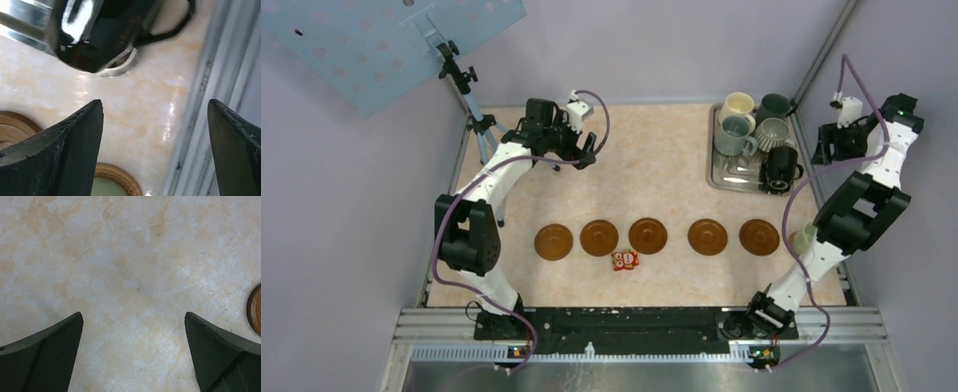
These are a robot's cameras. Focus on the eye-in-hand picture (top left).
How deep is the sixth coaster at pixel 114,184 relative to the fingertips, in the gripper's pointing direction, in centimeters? Something like 1.6 cm.
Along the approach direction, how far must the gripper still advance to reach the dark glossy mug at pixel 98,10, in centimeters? 8.8 cm.
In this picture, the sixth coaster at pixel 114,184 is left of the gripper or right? Hmm, left.
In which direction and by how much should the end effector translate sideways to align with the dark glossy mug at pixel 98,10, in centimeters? Roughly 4.6 cm left.
